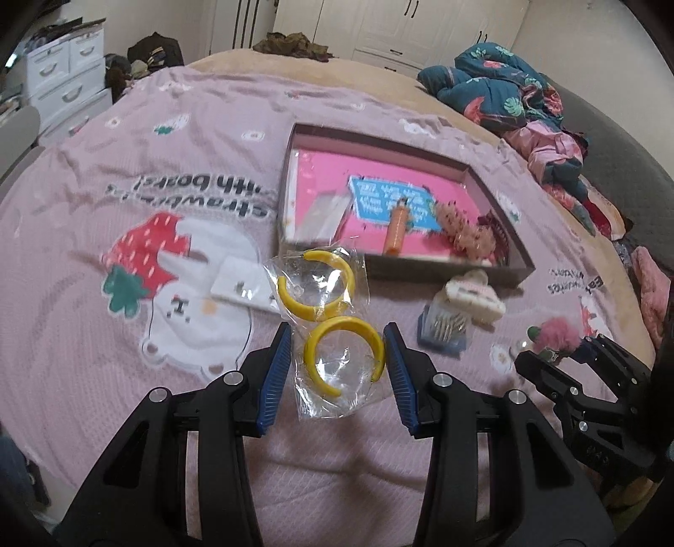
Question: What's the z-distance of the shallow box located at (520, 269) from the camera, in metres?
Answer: about 0.244 m

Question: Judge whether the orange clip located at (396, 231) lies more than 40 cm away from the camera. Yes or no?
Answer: no

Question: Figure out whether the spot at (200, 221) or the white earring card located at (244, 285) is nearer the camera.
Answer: the white earring card located at (244, 285)

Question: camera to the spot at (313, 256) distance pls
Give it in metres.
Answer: about 0.128 m

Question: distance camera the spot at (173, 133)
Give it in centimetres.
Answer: about 28.9 cm

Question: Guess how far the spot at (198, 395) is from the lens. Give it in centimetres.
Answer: about 6.8 cm

